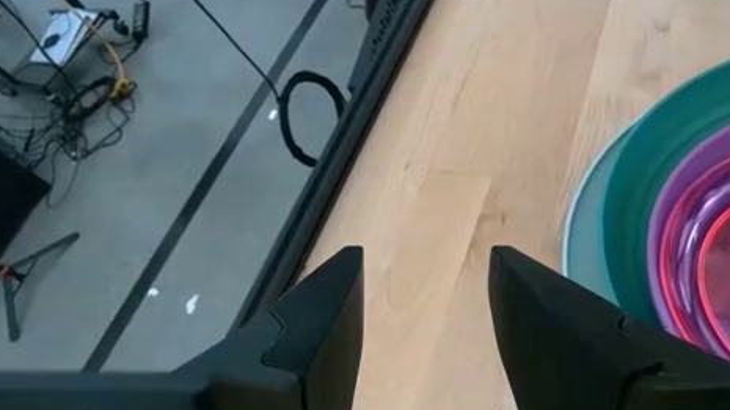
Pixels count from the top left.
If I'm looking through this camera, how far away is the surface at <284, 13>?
2.378m
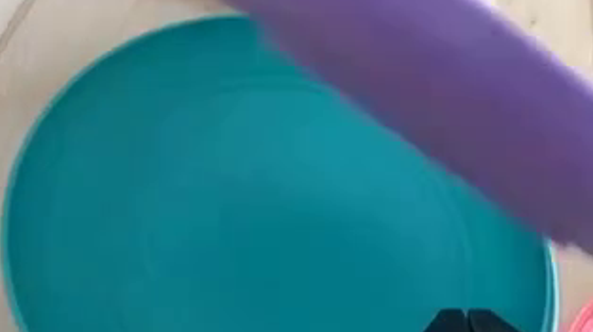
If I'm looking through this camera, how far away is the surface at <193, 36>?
0.341m
